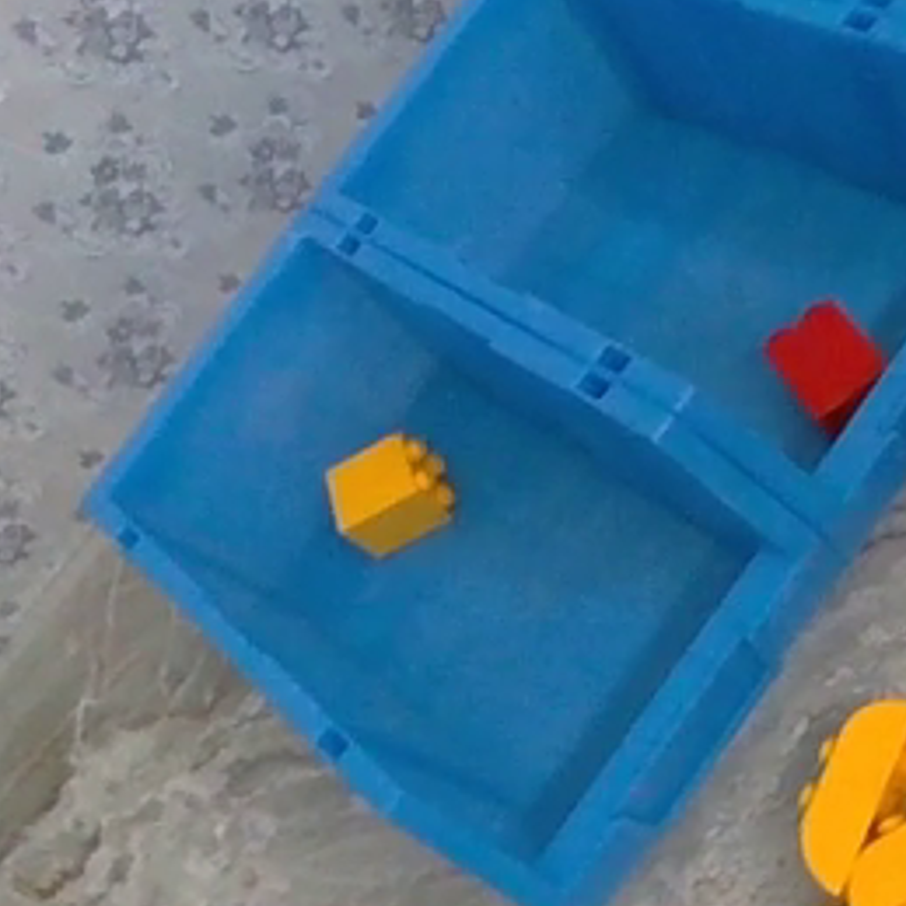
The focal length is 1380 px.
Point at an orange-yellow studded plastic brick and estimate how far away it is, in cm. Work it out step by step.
Position in the image: (390, 491)
Endpoints: (336, 524), (443, 465)
Span in the image = √((443 - 336)² + (524 - 465)²) = 122 px
Actual span ≈ 5.2 cm
Depth = focal length · actual span / span in the image = 1380 · 5.2 / 122 = 58.8 cm
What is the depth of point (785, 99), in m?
0.534
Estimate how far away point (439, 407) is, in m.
0.620
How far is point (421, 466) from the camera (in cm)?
58.1
